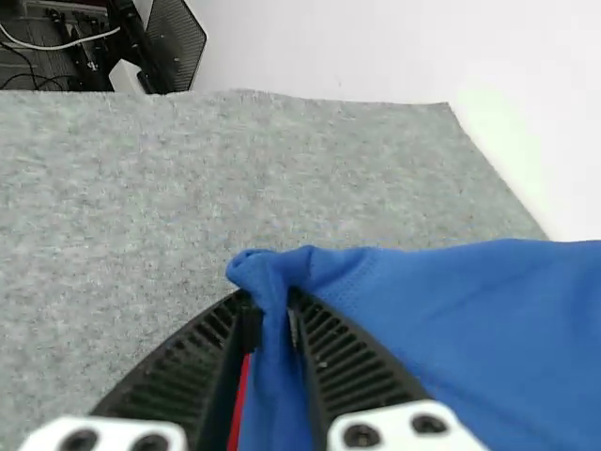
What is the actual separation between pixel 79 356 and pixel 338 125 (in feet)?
1.005

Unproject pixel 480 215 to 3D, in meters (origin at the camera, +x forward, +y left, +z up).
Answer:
(0.439, -0.194, 0.007)

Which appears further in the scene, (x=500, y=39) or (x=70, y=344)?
(x=500, y=39)

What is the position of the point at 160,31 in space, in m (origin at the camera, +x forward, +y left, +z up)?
(1.223, 0.372, 0.543)

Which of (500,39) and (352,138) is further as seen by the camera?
(500,39)

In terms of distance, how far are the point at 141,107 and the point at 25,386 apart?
0.676ft

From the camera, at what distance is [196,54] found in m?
1.071

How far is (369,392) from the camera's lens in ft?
0.277

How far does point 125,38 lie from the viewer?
129.2cm

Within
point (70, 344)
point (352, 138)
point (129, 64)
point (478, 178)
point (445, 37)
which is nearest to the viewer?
point (70, 344)

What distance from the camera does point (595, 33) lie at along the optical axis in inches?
16.37

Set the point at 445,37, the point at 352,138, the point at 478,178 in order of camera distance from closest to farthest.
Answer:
the point at 352,138 → the point at 478,178 → the point at 445,37

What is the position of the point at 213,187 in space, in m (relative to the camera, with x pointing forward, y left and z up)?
(0.310, 0.056, 0.025)

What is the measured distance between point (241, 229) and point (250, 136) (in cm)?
9.6

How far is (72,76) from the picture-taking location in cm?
127.1

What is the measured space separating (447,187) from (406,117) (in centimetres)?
9.9

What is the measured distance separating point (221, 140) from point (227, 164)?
0.025 m

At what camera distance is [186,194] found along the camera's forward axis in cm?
29.7

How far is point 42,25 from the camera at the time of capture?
4.402 ft

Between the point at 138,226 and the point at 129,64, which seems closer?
the point at 138,226

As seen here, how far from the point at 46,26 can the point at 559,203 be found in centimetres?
149.9

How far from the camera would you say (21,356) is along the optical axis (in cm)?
20.3

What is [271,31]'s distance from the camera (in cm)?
82.2
